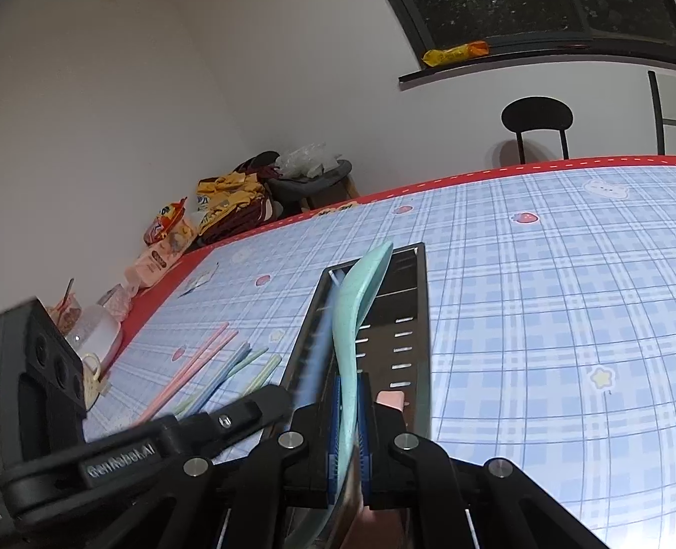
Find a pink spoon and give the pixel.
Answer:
(390, 399)

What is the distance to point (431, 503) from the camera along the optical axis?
5.0 centimetres

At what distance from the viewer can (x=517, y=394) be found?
148 mm

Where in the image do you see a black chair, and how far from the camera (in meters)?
(537,115), 0.702 meters

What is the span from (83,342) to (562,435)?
2.195 feet

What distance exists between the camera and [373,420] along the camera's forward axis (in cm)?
8.7

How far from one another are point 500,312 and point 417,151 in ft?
3.493

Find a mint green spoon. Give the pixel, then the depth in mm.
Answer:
(358, 299), 128 mm

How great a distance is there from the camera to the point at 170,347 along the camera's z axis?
39.8 centimetres

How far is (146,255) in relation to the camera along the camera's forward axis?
759 millimetres

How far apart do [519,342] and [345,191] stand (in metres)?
1.093

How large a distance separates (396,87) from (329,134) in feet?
1.137

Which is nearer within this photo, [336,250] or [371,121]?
[336,250]

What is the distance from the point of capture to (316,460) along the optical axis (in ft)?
0.231

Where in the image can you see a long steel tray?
(410,289)

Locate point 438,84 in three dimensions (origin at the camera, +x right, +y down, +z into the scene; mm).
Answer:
(356, -705, 924)

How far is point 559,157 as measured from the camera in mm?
846

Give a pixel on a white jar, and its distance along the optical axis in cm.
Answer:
(96, 334), 44.6 cm

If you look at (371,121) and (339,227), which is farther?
(371,121)

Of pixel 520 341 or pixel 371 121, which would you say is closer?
pixel 520 341

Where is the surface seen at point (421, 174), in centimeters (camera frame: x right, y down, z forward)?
(33.3, -40.9, 116.7)

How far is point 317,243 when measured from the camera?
0.454m
